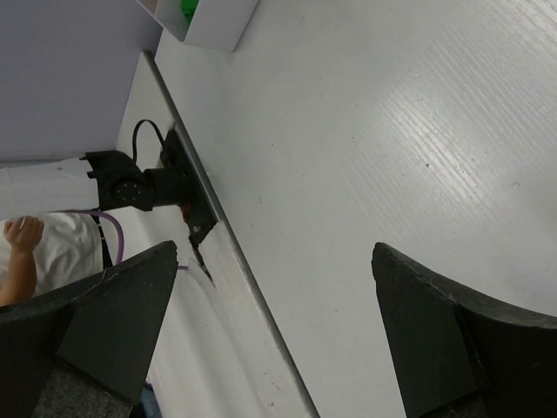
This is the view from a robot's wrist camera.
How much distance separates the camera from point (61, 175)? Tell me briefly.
Point (61, 175) sits 0.434 metres from the camera.
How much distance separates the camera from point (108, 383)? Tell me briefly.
Point (108, 383) sits 0.094 metres from the camera.
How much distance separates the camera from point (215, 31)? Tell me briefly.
Point (215, 31) sits 0.410 metres from the camera.
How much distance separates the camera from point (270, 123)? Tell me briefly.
Point (270, 123) sits 0.410 metres from the camera.
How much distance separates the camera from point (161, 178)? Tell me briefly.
Point (161, 178) sits 0.526 metres from the camera.
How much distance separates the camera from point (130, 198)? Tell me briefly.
Point (130, 198) sits 0.486 metres from the camera.
